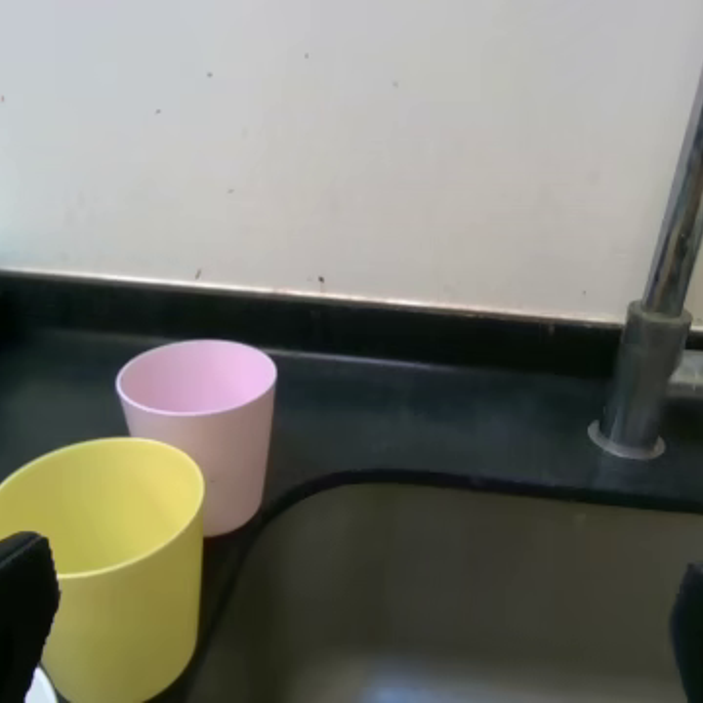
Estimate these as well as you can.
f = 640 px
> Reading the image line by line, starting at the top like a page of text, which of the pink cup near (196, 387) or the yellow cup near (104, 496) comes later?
the yellow cup
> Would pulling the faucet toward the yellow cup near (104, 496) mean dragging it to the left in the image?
yes
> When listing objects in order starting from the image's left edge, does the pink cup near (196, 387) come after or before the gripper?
before
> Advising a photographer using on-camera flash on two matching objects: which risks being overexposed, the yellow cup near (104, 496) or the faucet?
the yellow cup
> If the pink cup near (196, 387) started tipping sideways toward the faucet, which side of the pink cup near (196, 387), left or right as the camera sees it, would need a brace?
right
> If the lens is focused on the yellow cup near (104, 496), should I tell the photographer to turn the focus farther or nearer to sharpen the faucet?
farther
